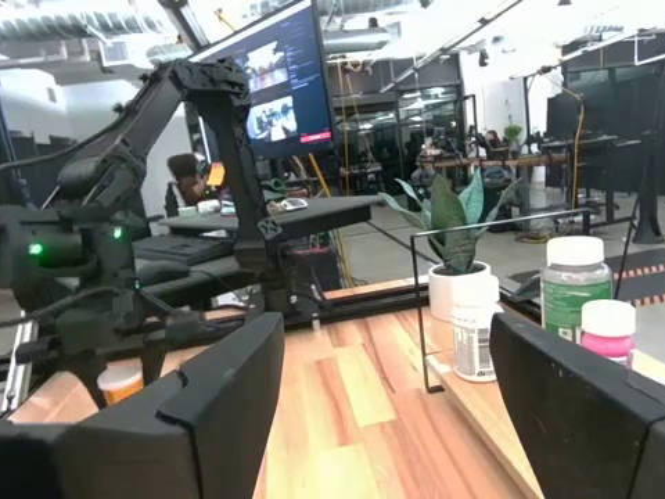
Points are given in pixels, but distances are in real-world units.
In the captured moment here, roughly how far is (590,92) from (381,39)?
7.297ft

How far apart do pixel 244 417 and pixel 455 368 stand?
40.7cm

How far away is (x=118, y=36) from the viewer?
4.45 metres

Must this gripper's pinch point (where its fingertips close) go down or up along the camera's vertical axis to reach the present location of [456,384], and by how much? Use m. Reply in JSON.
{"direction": "down", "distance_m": 0.110}

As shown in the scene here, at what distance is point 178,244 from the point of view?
1222 millimetres

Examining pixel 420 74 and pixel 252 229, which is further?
pixel 420 74

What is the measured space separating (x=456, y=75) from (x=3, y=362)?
16.788 ft

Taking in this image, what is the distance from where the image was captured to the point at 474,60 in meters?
4.91

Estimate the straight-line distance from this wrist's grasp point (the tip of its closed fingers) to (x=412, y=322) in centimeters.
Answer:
61.0

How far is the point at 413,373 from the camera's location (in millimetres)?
541

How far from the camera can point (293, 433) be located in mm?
460

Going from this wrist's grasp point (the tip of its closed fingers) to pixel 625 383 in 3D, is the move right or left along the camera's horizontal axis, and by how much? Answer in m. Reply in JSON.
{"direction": "right", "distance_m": 0.030}

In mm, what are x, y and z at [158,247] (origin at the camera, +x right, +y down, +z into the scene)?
(-472, -6, 1235)

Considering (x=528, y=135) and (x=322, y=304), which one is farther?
(x=528, y=135)

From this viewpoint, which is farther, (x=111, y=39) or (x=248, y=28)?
(x=111, y=39)

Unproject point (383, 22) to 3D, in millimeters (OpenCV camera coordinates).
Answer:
(561, -2495, 4886)

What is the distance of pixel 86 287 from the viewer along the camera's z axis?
0.46 metres

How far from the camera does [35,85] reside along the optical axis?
14.595ft

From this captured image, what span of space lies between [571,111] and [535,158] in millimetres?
528

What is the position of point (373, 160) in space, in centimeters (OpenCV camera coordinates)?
(46.7, -100.9, 503.7)

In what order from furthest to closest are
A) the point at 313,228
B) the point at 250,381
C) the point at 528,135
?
the point at 528,135 → the point at 313,228 → the point at 250,381

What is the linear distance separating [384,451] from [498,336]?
351 millimetres

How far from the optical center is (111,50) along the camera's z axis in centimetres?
466.8

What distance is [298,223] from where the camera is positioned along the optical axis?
3.604 feet

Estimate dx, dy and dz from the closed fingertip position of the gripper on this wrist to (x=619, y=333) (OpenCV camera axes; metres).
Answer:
(0.210, 0.047, 0.229)

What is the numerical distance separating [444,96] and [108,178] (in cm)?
502.9

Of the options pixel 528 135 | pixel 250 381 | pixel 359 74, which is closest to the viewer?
pixel 250 381
